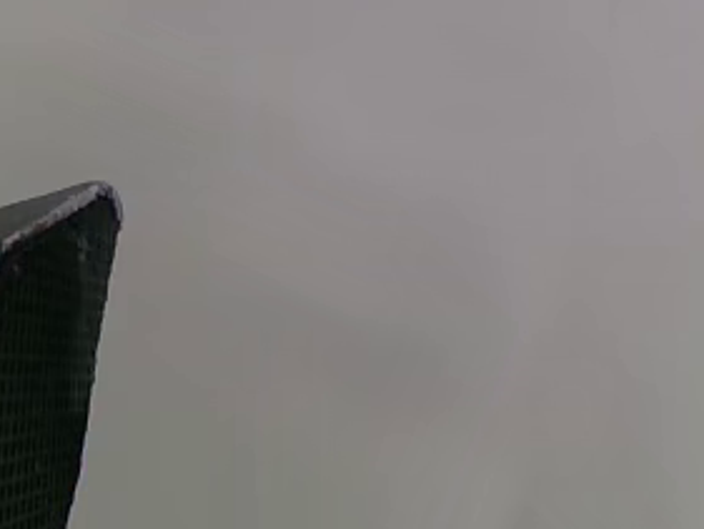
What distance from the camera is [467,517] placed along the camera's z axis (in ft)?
0.58

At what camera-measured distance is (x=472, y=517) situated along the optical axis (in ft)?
0.58

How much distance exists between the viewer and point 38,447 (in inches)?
3.14

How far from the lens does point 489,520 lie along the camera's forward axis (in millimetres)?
178

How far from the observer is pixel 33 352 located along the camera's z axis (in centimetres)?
7.9
